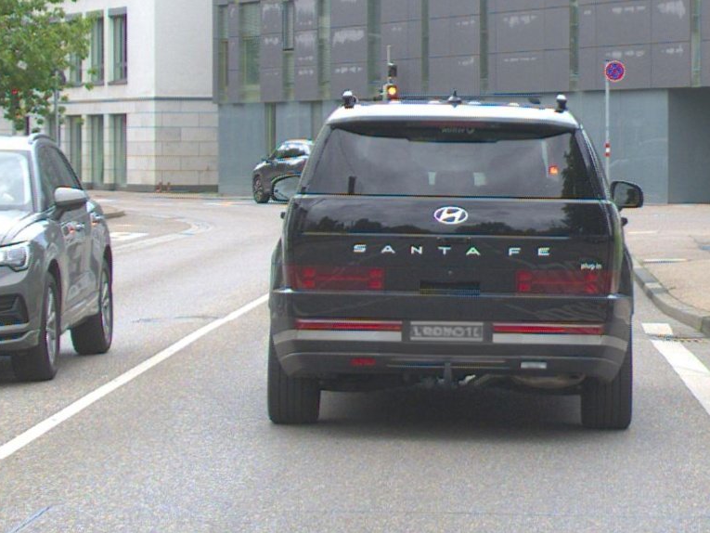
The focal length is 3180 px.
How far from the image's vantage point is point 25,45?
65159 millimetres

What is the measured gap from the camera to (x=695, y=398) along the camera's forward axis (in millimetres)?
18891

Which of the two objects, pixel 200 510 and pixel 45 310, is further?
pixel 45 310

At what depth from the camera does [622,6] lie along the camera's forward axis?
78957 mm

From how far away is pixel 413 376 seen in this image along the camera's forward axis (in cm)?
1520

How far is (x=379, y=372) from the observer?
50.3ft

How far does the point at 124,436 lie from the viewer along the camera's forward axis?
1625 cm

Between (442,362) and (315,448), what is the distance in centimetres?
86

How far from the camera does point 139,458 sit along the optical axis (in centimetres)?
1516

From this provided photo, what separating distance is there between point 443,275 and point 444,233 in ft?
0.68

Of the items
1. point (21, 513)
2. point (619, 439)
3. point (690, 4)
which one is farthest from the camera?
point (690, 4)

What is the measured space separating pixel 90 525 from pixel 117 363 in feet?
30.3

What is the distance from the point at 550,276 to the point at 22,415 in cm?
362

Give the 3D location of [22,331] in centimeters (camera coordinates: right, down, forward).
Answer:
(-210, 41, 2024)

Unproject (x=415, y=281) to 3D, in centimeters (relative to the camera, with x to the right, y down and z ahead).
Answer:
(29, 7, 1522)

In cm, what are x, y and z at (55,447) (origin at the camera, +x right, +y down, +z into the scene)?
(-147, 88, 1570)

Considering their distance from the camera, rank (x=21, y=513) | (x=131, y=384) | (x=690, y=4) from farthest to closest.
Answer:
(x=690, y=4), (x=131, y=384), (x=21, y=513)

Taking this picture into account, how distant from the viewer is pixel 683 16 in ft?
249

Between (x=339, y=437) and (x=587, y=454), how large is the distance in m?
1.45

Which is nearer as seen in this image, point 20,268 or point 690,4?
point 20,268

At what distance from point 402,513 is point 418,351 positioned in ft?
7.43

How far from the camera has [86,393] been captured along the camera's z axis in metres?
18.9
